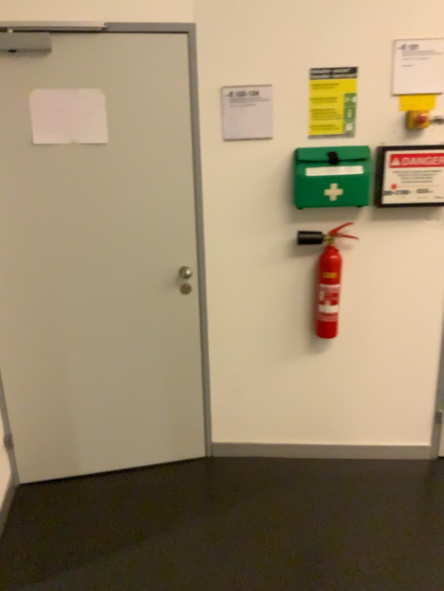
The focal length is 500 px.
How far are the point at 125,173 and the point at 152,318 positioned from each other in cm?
69

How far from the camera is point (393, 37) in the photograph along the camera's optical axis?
6.61ft

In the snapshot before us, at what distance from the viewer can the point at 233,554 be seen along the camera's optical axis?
198 centimetres

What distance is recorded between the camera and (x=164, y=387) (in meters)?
2.51

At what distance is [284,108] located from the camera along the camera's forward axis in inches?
84.6

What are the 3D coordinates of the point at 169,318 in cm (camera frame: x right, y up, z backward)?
(-25, -14, -241)

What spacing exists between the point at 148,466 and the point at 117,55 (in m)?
1.96

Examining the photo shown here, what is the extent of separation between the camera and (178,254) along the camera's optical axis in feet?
7.62

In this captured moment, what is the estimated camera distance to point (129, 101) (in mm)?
2129

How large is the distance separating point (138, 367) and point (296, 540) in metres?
1.05

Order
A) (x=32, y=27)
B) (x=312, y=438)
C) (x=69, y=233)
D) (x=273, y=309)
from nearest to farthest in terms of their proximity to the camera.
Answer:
(x=32, y=27) < (x=69, y=233) < (x=273, y=309) < (x=312, y=438)

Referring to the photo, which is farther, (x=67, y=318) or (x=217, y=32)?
(x=67, y=318)

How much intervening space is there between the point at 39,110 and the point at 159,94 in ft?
1.64

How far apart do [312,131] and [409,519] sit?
172 centimetres

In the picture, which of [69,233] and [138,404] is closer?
[69,233]

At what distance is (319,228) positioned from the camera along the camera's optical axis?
2264 millimetres

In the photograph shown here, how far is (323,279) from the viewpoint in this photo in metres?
2.21

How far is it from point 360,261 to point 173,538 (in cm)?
145

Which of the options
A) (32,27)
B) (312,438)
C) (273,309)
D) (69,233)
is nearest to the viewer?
(32,27)

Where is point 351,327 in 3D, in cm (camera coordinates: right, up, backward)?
(62, -19, -238)

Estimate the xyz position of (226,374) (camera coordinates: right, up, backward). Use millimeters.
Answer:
(28, -431, -2523)

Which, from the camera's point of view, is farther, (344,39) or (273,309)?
(273,309)

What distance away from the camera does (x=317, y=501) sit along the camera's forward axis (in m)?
2.25
